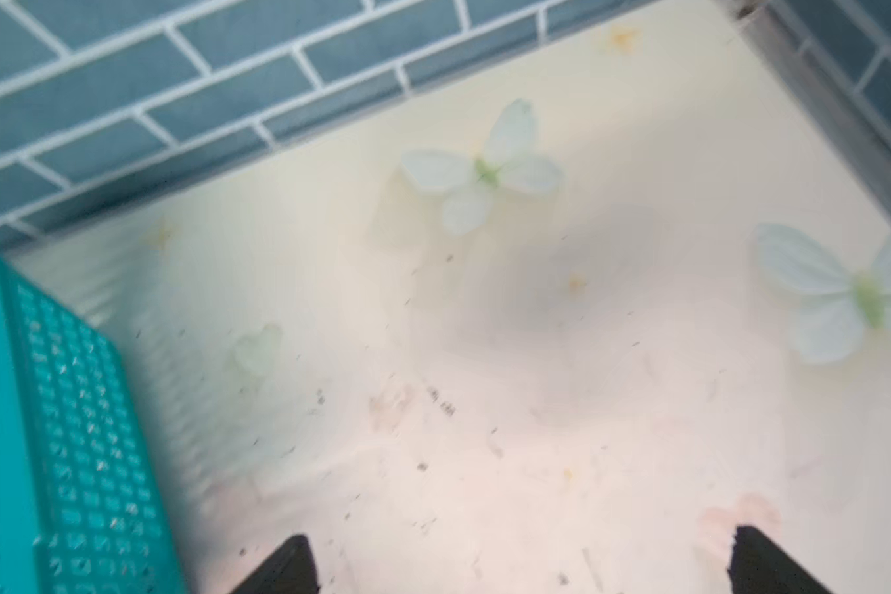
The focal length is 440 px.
My fingers reach the teal basket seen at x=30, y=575 once I move 6.7 in to the left, 2.5 in down and 1.3 in forward.
